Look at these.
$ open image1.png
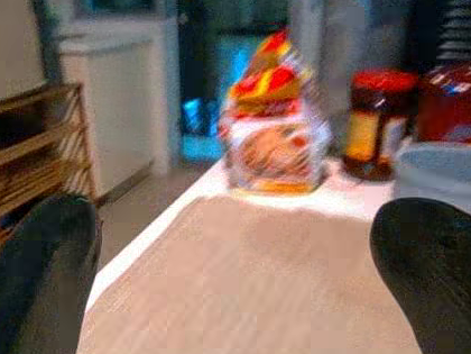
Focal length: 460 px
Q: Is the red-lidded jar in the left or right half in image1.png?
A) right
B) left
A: A
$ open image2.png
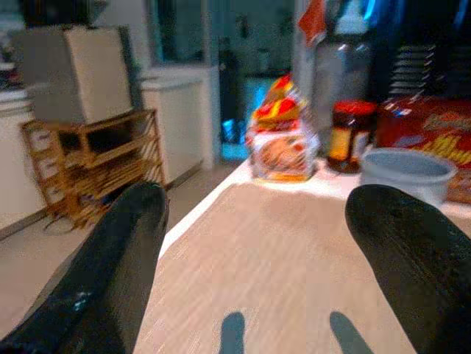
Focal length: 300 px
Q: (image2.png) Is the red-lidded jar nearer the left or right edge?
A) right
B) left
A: A
